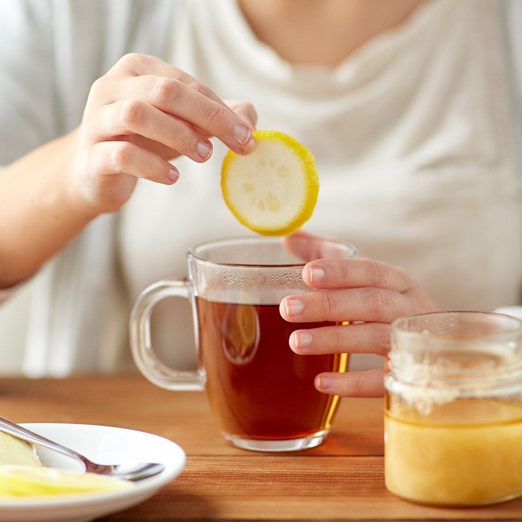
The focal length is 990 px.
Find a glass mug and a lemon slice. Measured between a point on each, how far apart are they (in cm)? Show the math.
Glass mug: pixel (248, 341), depth ≈ 49.0 cm
Lemon slice: pixel (271, 183), depth ≈ 51.0 cm
Gap in the image plane ≈ 8.1 cm
Depth gap = 51.0 − 49.0 = 2.0 cm
Straight-line distance = √(gap in the image plane² + depth gap²) = √(8.1² + 2.0²) = 8.3 cm
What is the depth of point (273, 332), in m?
0.487
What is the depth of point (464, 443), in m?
0.421
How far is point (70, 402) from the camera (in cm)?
60.8
